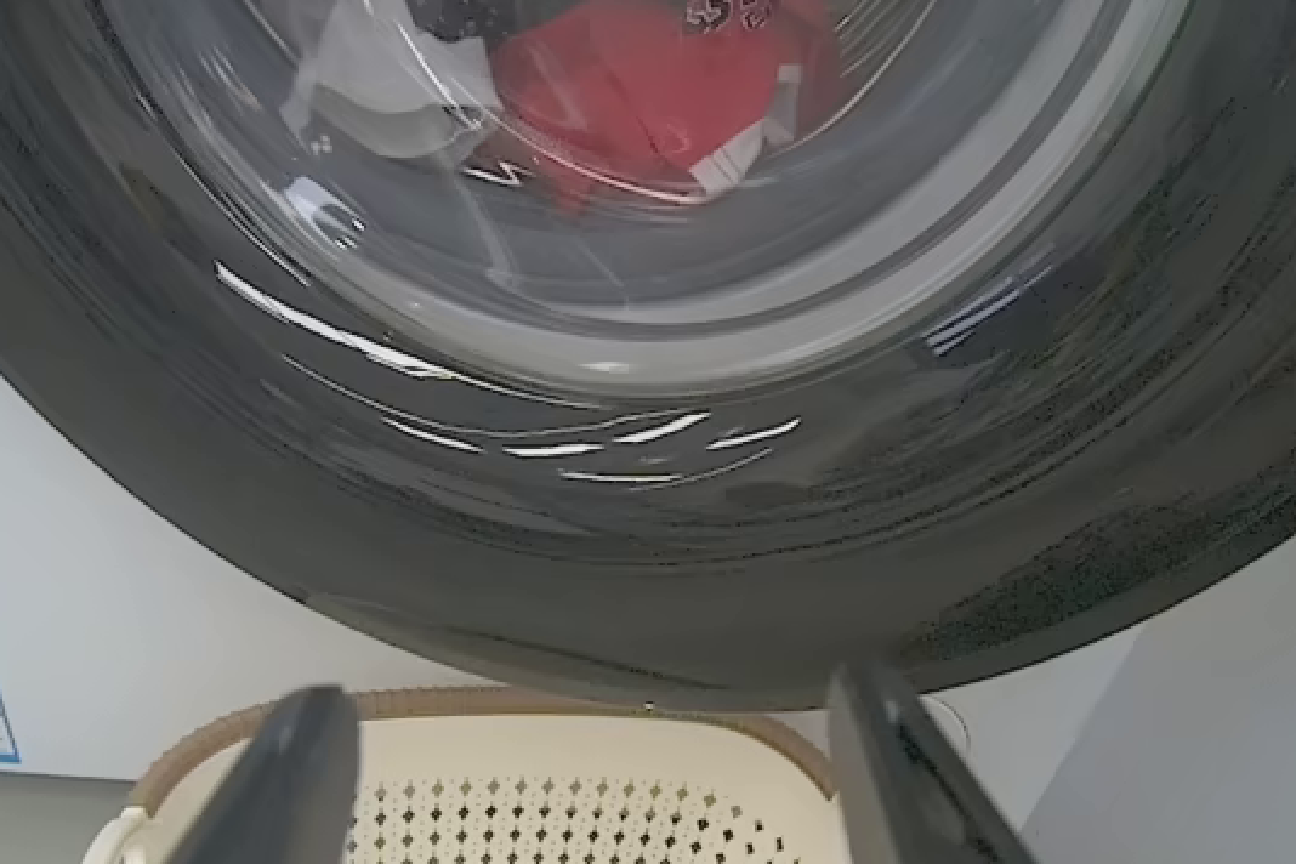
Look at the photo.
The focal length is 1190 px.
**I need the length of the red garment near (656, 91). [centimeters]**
Somewhere around 12.3 centimeters.

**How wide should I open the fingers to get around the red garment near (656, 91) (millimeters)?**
My estimate is 75 millimeters.

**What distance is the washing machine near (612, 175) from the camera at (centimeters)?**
It's about 43.4 centimeters away.

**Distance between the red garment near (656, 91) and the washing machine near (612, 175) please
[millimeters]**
Best guess: 35 millimeters.

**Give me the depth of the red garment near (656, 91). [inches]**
About 17.1 inches.

